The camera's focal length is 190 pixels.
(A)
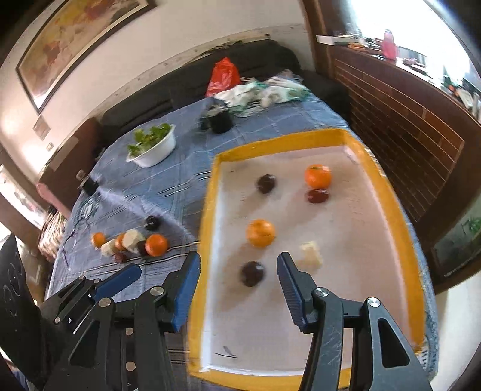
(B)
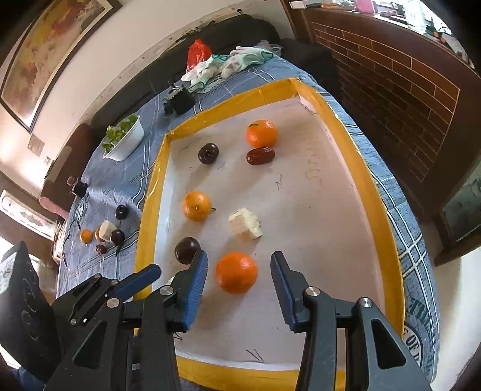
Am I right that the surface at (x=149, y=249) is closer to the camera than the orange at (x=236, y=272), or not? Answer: no
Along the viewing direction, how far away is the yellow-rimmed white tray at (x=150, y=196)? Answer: ~8.8 inches
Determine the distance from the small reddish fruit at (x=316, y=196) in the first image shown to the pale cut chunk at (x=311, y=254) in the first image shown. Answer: ~3.3 inches
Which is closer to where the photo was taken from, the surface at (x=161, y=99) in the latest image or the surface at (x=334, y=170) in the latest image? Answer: the surface at (x=334, y=170) in the latest image
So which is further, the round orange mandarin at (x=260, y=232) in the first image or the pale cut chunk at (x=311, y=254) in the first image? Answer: the round orange mandarin
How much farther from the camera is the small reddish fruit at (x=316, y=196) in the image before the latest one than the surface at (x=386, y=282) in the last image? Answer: 5.3 inches
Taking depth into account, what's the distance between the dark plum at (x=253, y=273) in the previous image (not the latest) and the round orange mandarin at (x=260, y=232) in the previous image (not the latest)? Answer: ~1.8 inches
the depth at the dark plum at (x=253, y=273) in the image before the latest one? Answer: ~7.5 inches
